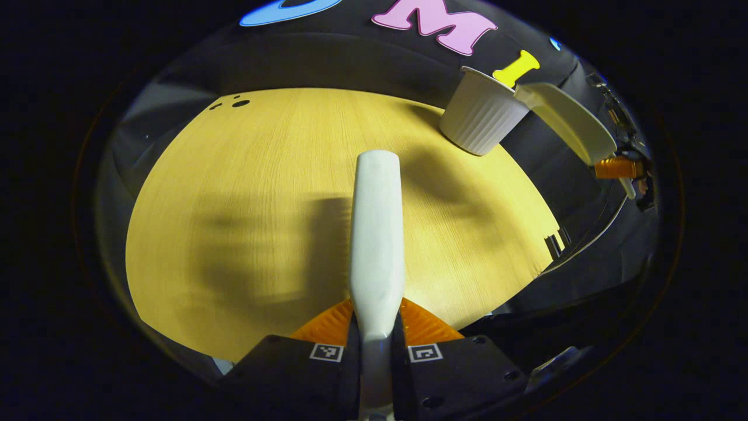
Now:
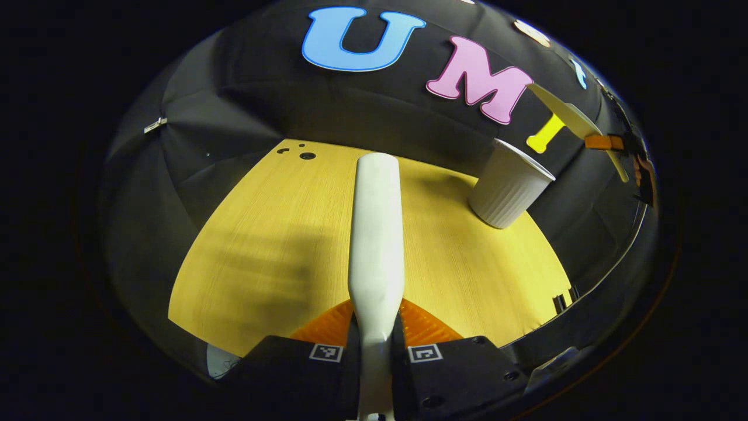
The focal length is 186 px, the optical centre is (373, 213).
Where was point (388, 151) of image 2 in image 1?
[337, 86]
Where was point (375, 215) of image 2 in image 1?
moved
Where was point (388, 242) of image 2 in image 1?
moved
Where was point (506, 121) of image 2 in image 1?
[468, 53]
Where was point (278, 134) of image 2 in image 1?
[211, 94]
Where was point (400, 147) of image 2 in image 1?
[349, 80]
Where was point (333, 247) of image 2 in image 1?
[257, 187]
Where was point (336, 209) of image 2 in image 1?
[265, 146]
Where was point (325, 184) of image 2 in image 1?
[256, 125]
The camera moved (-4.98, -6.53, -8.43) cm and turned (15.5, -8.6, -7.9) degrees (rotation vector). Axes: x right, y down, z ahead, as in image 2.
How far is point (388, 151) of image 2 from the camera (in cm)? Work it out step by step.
Match in image 1: (337, 86)
Lens distortion: too large to triangulate
Estimated depth ≈ 68.6 cm
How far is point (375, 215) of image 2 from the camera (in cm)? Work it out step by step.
Match in image 1: it moved, so can't triangulate
Estimated depth ≈ 11.8 cm
